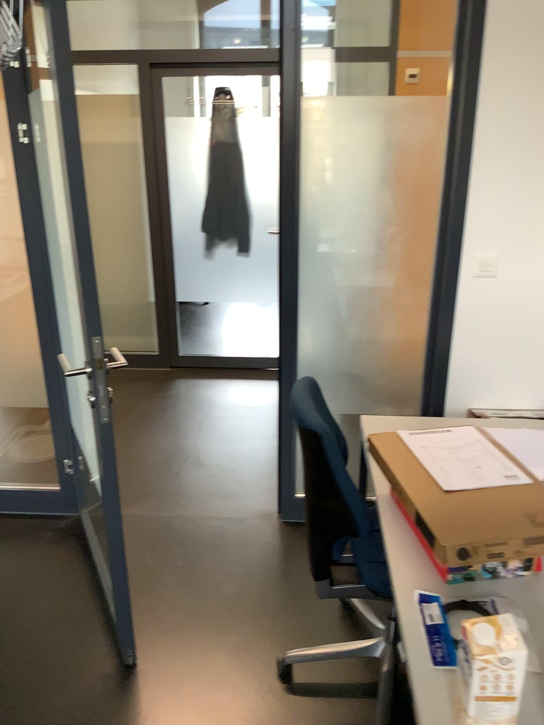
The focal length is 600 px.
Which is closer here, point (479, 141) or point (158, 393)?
point (479, 141)

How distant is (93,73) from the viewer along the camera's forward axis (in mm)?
3930

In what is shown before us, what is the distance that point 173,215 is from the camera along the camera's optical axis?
4145 millimetres

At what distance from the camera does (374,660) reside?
6.23ft

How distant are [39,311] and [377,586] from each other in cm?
167

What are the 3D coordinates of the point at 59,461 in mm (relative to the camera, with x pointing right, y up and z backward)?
(-938, -475, -2668)

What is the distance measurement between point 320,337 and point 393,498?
3.69ft

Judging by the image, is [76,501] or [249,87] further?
[249,87]

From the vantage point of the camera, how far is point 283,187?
2.19m

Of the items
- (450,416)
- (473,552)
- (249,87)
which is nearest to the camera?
(473,552)

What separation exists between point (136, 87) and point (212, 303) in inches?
59.2

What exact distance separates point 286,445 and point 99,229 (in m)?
2.49

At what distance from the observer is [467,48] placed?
1966 mm

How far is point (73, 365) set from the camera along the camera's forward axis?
1.63 metres

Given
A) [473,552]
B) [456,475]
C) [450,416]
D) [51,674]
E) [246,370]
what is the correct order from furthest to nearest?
[246,370]
[450,416]
[51,674]
[456,475]
[473,552]

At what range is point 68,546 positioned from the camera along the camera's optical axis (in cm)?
251

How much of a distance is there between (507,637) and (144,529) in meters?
1.98

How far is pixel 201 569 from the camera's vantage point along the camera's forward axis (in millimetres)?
2371

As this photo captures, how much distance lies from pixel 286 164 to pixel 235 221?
6.74 feet

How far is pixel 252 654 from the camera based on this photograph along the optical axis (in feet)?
6.50

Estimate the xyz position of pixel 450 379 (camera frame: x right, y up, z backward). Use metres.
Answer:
(0.70, -0.10, -2.36)

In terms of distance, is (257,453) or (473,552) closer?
(473,552)

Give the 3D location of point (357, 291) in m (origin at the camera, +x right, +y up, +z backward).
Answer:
(0.34, 0.25, -2.39)
